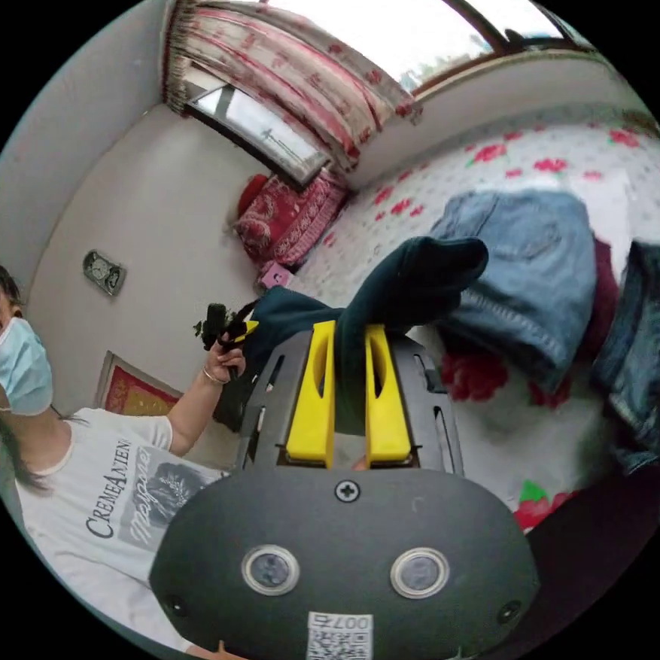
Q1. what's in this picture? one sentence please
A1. a fisheye view from a gripper with yellow jaws holding a dark green piece of fabric over a bed with a floral sheet and some denim clothes, with a person in a face mask and white t-shirt off to the left.

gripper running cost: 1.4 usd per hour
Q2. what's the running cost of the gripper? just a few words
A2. 1.4 usd per hour

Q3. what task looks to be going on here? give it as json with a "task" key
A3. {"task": "handling clothes on a bed"}

Q4. Between the spot at pixel (x=162, y=309) and the point at (x=286, y=215), how far is it in feet?
A4. About 4.5 ft.

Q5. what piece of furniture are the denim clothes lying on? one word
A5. bed

